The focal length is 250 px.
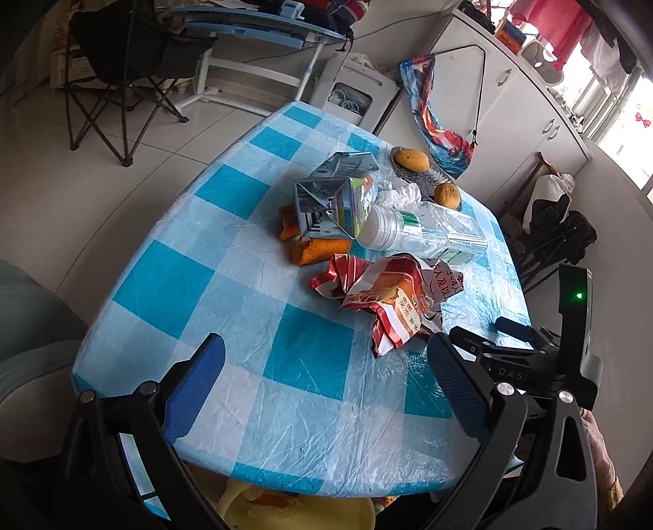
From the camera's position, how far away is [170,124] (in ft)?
2.882

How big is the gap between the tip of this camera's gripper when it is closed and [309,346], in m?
0.040

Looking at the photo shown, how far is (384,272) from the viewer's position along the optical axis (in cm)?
18.3

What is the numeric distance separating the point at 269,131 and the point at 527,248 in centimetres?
131.4

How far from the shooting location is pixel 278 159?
26.7 cm

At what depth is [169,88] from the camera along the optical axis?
0.677 metres

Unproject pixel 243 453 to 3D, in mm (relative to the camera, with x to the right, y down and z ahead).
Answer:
(-46, 106, 106)

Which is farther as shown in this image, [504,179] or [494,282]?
[504,179]

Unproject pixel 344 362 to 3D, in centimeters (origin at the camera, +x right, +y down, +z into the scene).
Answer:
(1.3, 6.8, 16.6)

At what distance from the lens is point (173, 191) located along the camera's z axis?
0.704 meters

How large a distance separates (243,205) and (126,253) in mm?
578

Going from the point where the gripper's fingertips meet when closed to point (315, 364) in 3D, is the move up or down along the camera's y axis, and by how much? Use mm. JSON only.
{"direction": "down", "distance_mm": 31}

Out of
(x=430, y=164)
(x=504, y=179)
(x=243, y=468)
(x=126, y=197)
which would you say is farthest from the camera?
(x=504, y=179)

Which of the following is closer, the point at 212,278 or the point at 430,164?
the point at 212,278

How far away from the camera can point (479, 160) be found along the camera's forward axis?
109.2cm

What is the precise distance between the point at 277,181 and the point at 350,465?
253 mm

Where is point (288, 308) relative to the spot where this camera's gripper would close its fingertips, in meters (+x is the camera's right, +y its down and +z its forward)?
(-0.025, -0.004, 0.043)

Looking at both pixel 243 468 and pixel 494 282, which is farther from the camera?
pixel 494 282

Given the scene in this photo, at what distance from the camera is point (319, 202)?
0.555 feet

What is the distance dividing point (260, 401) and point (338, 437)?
54mm

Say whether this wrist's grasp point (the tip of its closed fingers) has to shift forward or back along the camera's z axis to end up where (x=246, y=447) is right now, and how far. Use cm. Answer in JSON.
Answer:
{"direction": "back", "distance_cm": 2.2}

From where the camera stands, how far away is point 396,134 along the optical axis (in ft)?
3.648

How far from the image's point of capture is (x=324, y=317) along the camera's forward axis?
18.0cm

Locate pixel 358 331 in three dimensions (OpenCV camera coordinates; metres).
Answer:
(0.025, 0.050, 0.185)

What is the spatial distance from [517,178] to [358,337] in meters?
1.536

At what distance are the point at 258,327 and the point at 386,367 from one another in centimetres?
9.9

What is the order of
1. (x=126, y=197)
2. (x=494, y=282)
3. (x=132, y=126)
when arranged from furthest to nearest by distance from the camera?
1. (x=132, y=126)
2. (x=126, y=197)
3. (x=494, y=282)
